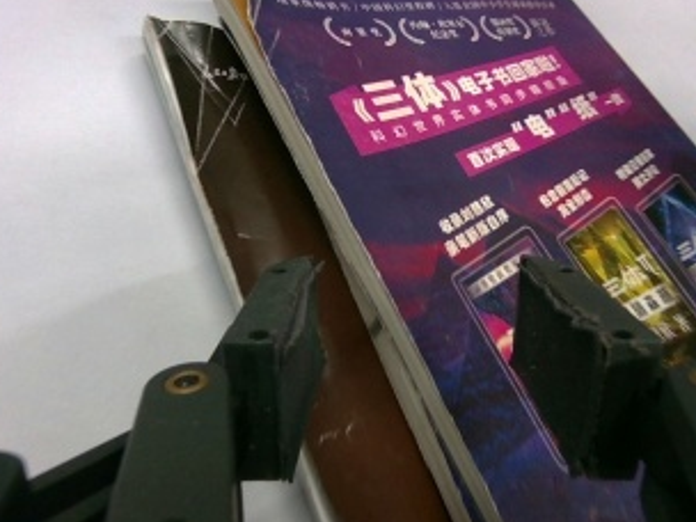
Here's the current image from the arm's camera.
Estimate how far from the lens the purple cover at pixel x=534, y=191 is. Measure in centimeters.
17 cm
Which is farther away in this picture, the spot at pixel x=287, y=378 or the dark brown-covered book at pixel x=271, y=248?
the dark brown-covered book at pixel x=271, y=248
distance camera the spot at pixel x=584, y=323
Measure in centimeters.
8 cm
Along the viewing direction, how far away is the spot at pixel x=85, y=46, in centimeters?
17 cm
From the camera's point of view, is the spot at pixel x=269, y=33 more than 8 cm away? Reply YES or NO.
YES
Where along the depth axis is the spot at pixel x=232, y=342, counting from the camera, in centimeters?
7 cm
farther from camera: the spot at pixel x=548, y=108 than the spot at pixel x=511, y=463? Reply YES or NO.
YES
